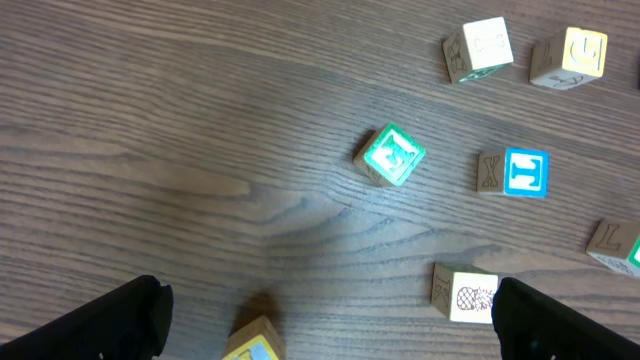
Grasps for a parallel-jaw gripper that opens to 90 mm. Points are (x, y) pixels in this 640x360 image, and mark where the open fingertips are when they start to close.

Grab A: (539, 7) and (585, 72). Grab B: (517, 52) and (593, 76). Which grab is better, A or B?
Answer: B

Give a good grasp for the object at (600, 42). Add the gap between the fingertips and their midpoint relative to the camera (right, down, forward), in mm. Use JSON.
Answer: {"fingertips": [[532, 32], [580, 96]], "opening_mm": 60, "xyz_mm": [177, -88, 242]}

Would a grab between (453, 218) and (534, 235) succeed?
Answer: No

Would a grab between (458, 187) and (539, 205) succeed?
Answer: Yes

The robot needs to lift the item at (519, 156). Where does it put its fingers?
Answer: [[496, 118], [515, 229]]

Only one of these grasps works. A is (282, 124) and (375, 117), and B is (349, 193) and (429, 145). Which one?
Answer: B

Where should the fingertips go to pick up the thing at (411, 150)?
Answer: [[352, 133], [411, 183]]

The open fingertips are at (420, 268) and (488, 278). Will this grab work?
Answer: Yes

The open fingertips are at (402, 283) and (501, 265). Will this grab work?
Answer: Yes

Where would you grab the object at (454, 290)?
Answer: [[455, 239], [457, 335]]

